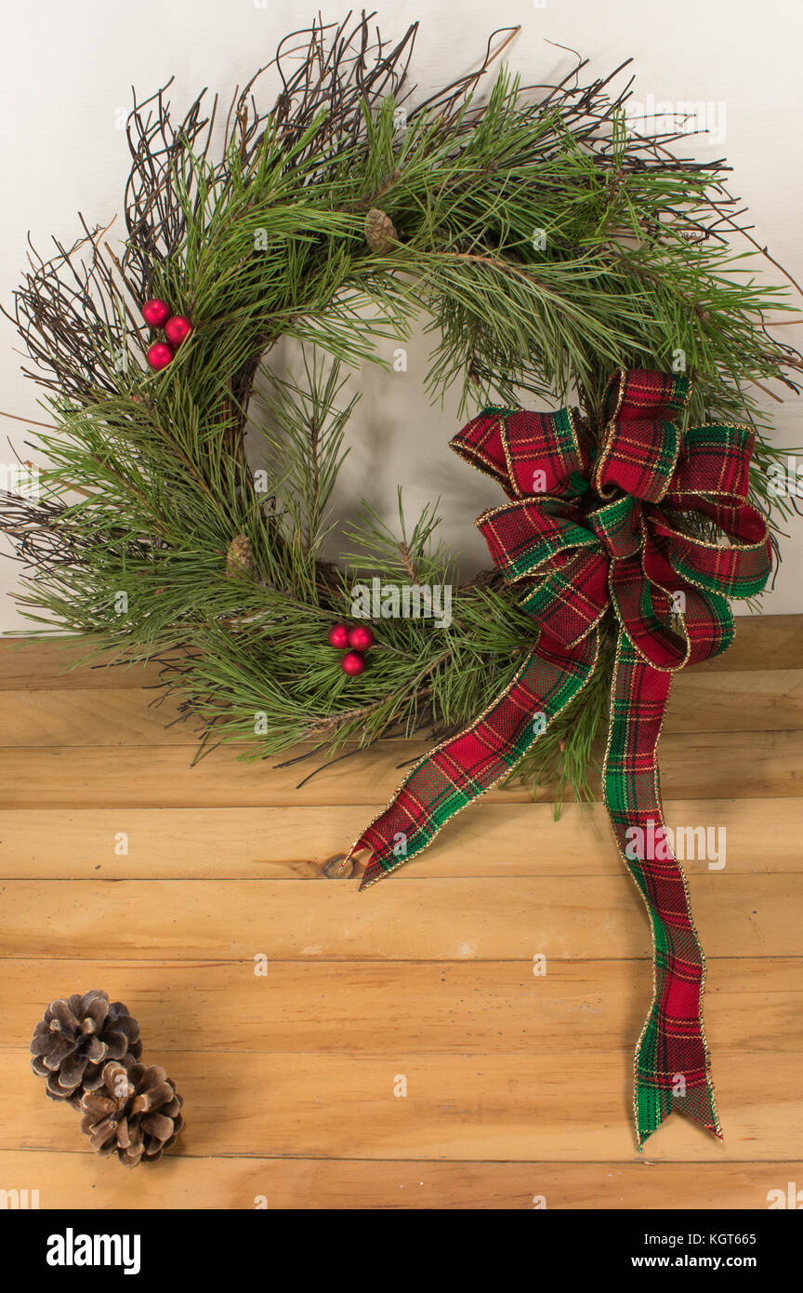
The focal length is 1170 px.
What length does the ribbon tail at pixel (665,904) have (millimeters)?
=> 289 millimeters.
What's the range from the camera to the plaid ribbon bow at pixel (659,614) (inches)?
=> 28.1 inches.
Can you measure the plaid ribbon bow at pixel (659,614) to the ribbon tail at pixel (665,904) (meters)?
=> 0.175 meters.
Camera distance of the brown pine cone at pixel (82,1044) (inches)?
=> 26.3 inches.
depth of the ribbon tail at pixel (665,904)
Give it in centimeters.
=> 70.5 centimeters.
